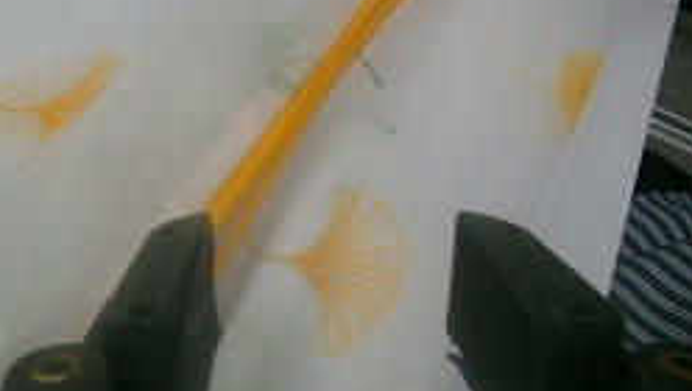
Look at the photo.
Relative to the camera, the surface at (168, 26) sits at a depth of 9 in.
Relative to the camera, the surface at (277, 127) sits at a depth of 8 in.
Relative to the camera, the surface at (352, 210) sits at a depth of 8 in.
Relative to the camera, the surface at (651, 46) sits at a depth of 11 in.
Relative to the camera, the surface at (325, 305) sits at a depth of 7 in.
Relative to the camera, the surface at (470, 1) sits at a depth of 10 in.
